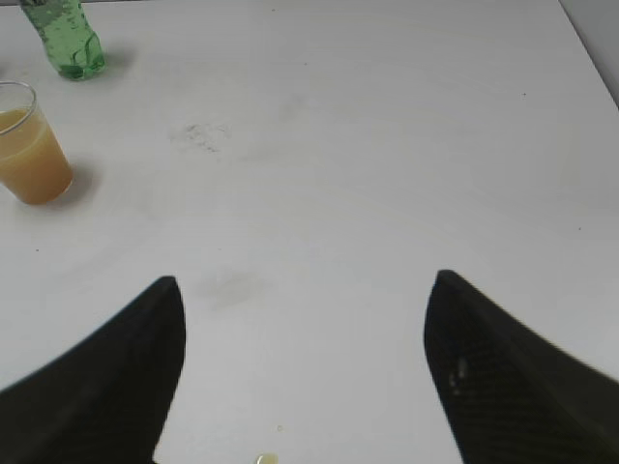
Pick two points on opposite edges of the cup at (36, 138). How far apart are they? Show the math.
Physical span: about 9.4 cm
Opposite edges: (36, 101), (36, 204)
Apparent span = 204 - 101 = 103 px
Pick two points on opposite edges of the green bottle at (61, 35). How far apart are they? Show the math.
Physical span: about 5.3 cm
Opposite edges: (43, 45), (87, 21)
Apparent span = sqrt((87 - 43)^2 + (45 - 21)^2) = 50 px
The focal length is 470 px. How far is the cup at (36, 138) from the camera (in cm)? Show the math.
Depth = focal length * physical span / apparent span = 470 * 9.4 / 103 = 42.9 cm
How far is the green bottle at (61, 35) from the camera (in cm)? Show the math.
Depth = focal length * physical span / apparent span = 470 * 5.3 / 50 = 49.8 cm
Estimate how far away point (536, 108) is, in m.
0.49
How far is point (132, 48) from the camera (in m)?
0.59
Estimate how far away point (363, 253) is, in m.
0.39
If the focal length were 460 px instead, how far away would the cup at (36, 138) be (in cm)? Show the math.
Depth = focal length * physical span / apparent span = 460 * 9.4 / 103 = 42.0 cm
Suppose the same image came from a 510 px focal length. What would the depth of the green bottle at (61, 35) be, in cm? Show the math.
Depth = focal length * physical span / apparent span = 510 * 5.3 / 50 = 54.1 cm
